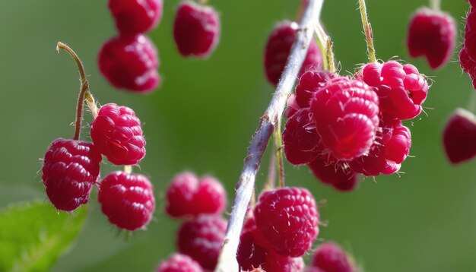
(1) depth of the spot at column 66, row 227 relative to the spot at column 350, row 147, how much more
Options: 0.204 m | 0.126 m
Solution: 0.126 m
(2) how far apart the raspberry @ column 346, row 117 and the spot at column 66, row 227
Options: 0.239 m | 0.156 m | 0.101 m | 0.367 m
Solution: 0.156 m
(3) Along the viewing direction, how far away is the raspberry @ column 346, row 117?
Options: 0.275 m | 0.125 m
Solution: 0.275 m
(4) How far off is the spot at column 122, row 130 from whoever took this picture?
Options: 0.479 m | 0.769 m | 0.298 m | 0.186 m
Solution: 0.298 m
(5) Check whether the distance from the camera to the spot at column 366, row 118 exceeds 0.1 m.
Options: No | Yes
Solution: Yes
